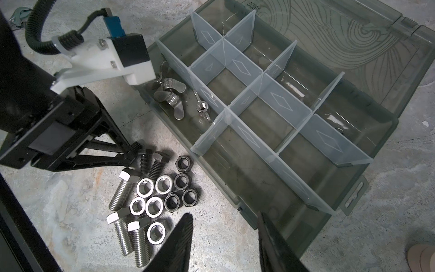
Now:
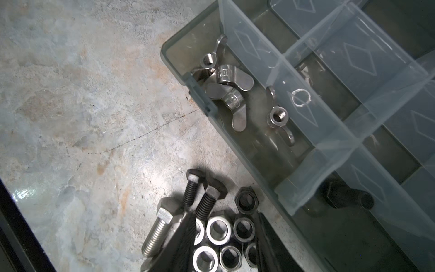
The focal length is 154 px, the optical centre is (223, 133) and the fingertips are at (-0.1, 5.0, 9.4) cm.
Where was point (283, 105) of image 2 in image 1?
[204, 100]
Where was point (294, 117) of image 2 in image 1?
[212, 106]
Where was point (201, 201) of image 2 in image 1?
[152, 166]
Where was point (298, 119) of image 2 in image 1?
[213, 106]
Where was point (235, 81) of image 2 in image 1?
[174, 88]
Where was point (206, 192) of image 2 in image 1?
[155, 160]
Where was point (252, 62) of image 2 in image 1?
[183, 75]
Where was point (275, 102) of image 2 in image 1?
[199, 98]
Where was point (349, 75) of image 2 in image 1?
[242, 76]
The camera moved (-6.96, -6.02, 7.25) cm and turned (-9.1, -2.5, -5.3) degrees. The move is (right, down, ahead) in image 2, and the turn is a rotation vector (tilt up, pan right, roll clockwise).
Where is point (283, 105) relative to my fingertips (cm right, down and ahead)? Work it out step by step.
Match in image 1: (204, 100)
Lens distortion: small
Without the rotation = (204, 100) rotated by (9.1, 2.5, 5.3) degrees = (214, 72)
Disparity in x = 214 − 283 = -69 px
Pixels from centre = 214 − 223 = -9 px
Depth = (focal length × move right − pixels from centre × move ahead) / disparity = (154 × (-6.96) − (-9) × 7.25) / (-69) = (-1071.84 − (-65.25)) / (-69) = -1006.59 / (-69) = 14.6 cm
Right of the camera ≈ 5.7 cm
Down from the camera ≈ -2.4 cm
From the fingertips = (right, down, depth) − fingertips = (5.7, -2.4, 14.6) − (-0.1, 5.0, 9.4) = (5.8, -7.4, 5.2) cm
Between the fingers? no
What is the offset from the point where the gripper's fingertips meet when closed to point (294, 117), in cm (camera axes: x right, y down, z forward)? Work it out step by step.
Match in image 1: (212, 106)
Lens distortion: small
Without the rotation = (212, 106) rotated by (9.1, 2.5, 5.3) degrees = (222, 79)
Disparity in x = 222 − 294 = -72 px
Pixels from centre = 222 − 223 = -1 px
Depth = (focal length × move right − pixels from centre × move ahead) / disparity = (154 × (-6.96) − (-1) × 7.25) / (-72) = (-1071.84 − (-7.25)) / (-72) = -1064.59 / (-72) = 14.8 cm
Right of the camera = (x − centre x) × depth / focal length = (294 − 223) × 14.8 / 154 = 6.8 cm
Down from the camera = (y − centre y) × depth / focal length = (117 − 133) × 14.8 / 154 = -1.5 cm
From the fingertips = (right, down, depth) − fingertips = (6.8, -1.5, 14.8) − (-0.1, 5.0, 9.4) = (6.9, -6.5, 5.4) cm
Between the fingers? no
